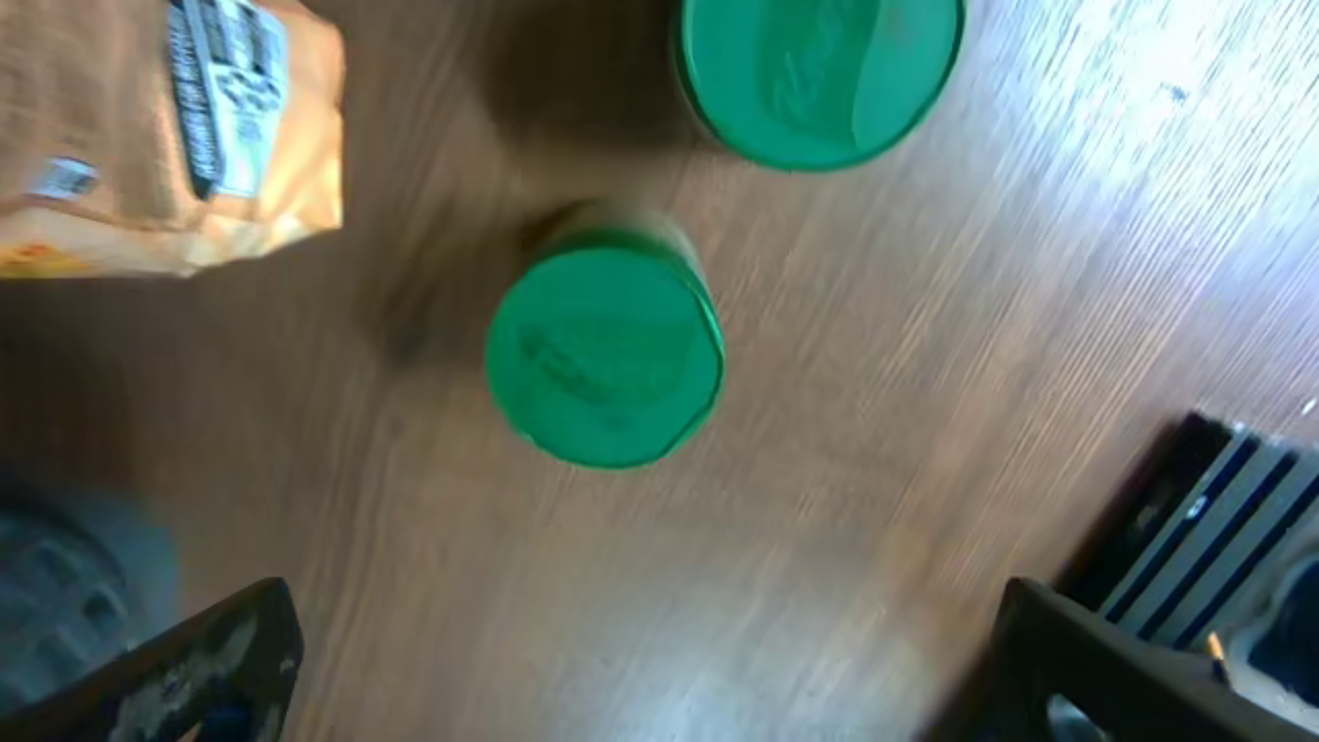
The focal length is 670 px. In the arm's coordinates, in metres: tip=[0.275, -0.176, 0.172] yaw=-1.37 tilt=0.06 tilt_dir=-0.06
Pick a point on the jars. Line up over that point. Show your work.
Jars: at (604, 355)
Going straight down, the gripper lands at: (650, 369)
Offset right in the picture ≈ -0.013 m
Offset up in the picture ≈ 0.004 m
Picture right, in the arm's axes = (cos(yaw), sin(yaw)) = (cos(-1.37), sin(-1.37)) = (0.199, -0.980)
Picture up, in the arm's axes = (-sin(yaw), cos(yaw)) = (0.980, 0.199)
Move = offset right × picture right + offset up × picture up = -0.013 × (0.199, -0.980) + 0.004 × (0.980, 0.199) = (0.001, 0.014) m
New position = tip + move = (0.275, -0.176) + (0.001, 0.014) = (0.276, -0.162) m
Distance to move = √(0.001² + 0.014²) = 0.014 m
Lined up before the move (within 0.02 m)? 0.014 < 0.02, so yes
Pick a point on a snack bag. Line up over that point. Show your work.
Snack bag: at (178, 124)
Going straight down, the gripper lands at: (650, 369)
Offset right in the picture ≈ -0.118 m
Offset up in the picture ≈ 0.064 m
Picture right, in the arm's axes = (cos(yaw), sin(yaw)) = (cos(-1.37), sin(-1.37)) = (0.199, -0.980)
Picture up, in the arm's axes = (-sin(yaw), cos(yaw)) = (0.980, 0.199)
Move = offset right × picture right + offset up × picture up = -0.118 × (0.199, -0.980) + 0.064 × (0.980, 0.199) = (0.039, 0.128) m
New position = tip + move = (0.275, -0.176) + (0.039, 0.128) = (0.314, -0.048) m
Distance to move = √(0.039² + 0.128²) = 0.134 m
Lined up before the move (within 0.02 m)? 0.134 ≥ 0.02, so no
